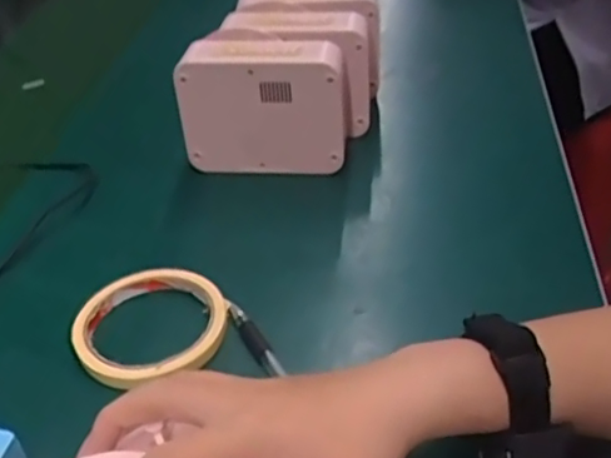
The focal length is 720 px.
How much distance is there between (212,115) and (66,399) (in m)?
0.242

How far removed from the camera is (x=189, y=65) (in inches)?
21.41

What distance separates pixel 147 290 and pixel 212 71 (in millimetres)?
174

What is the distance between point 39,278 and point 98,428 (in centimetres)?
20.3

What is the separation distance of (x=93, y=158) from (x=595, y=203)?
100.8 centimetres

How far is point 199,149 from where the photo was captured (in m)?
0.586

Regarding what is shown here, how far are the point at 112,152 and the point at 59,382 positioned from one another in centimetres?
22.2

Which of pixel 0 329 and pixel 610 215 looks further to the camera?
pixel 610 215

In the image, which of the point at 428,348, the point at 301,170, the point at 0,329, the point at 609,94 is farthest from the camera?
the point at 609,94

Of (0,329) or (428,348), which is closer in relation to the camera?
(428,348)

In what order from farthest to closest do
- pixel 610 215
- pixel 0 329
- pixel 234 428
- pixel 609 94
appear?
pixel 610 215 → pixel 609 94 → pixel 0 329 → pixel 234 428

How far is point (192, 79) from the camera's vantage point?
1.799 ft

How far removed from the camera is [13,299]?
49.0 cm

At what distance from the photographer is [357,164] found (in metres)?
0.638

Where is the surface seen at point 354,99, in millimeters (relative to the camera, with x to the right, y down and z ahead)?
(42, -109, 601)

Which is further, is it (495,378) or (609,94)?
(609,94)

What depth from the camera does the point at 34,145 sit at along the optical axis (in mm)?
607

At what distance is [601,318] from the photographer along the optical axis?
383mm

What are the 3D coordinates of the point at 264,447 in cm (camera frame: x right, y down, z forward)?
(-1.8, 9.4, 31.1)

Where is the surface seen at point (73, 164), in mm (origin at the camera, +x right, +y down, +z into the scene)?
(-193, -54, 607)

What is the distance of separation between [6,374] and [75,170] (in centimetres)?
21.6

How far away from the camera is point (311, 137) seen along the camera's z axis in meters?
0.565

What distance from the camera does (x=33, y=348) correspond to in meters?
0.456
